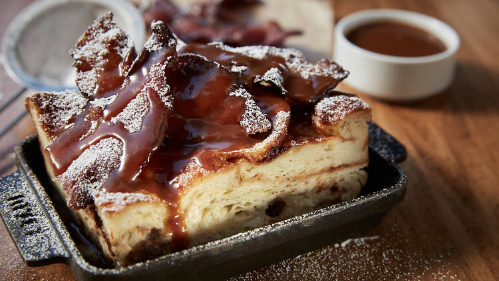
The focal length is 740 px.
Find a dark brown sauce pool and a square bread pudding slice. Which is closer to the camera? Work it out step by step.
Dark brown sauce pool: pixel (396, 40), depth ≈ 39.9 cm
Square bread pudding slice: pixel (196, 140), depth ≈ 26.1 cm
Depths: 26.1 < 39.9
Closer to the camera: square bread pudding slice
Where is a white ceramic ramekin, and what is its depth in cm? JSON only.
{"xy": [394, 66], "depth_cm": 37.1}
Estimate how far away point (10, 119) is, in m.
0.375
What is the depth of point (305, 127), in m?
0.276
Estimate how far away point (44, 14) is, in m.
0.431
